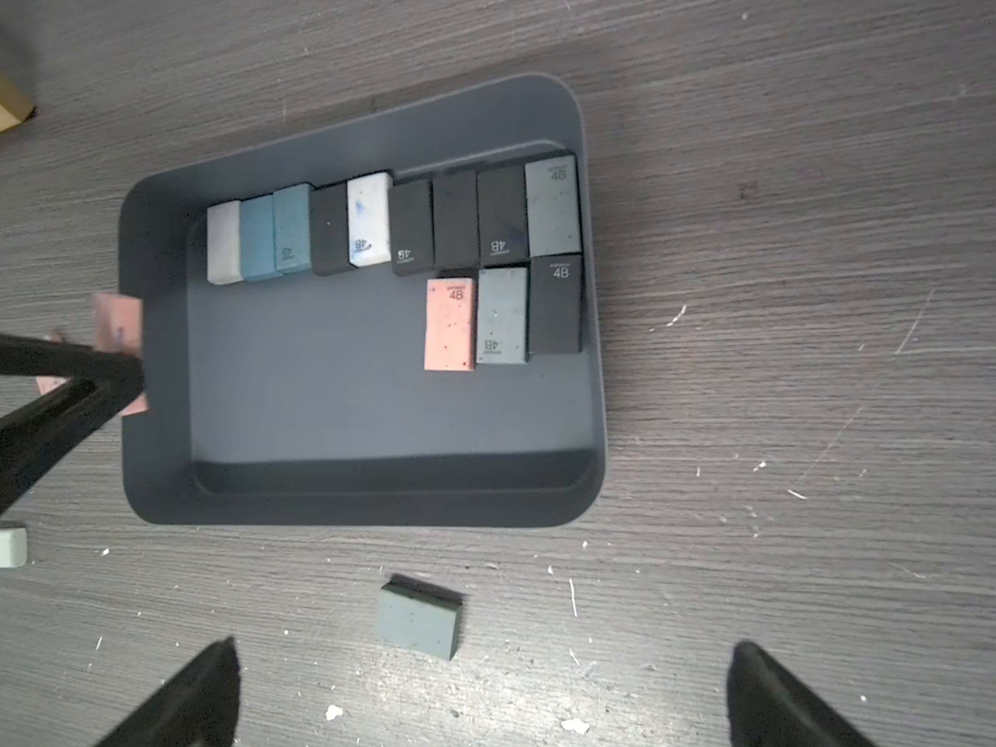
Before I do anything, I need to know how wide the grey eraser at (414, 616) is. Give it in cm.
~2.8 centimeters

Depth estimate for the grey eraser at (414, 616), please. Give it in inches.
~10.4 inches

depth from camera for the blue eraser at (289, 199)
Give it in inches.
~11.6 inches

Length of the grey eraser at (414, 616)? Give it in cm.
~4.5 centimeters

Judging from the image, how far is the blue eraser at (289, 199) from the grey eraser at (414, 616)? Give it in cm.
~23.0 centimeters

